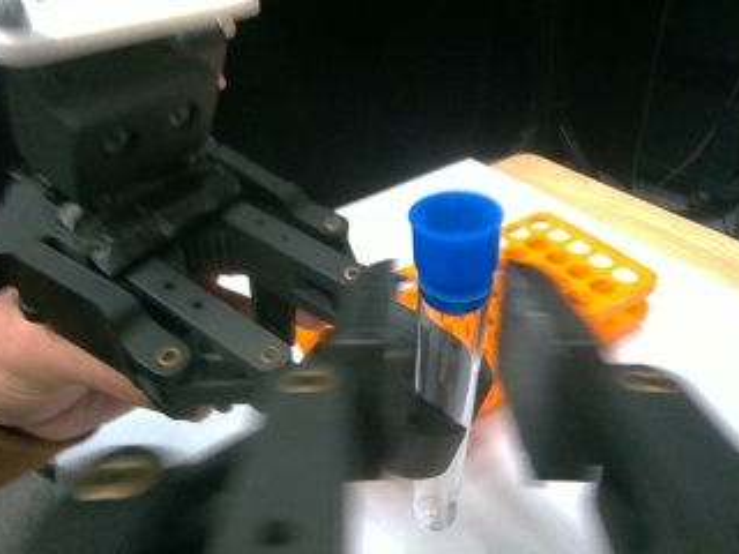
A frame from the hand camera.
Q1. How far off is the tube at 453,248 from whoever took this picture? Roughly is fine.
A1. around 67 mm

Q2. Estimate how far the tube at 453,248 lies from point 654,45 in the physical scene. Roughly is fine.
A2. around 1561 mm

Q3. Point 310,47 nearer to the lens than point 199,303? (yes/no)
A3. no

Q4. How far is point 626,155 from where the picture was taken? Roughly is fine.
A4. around 1491 mm

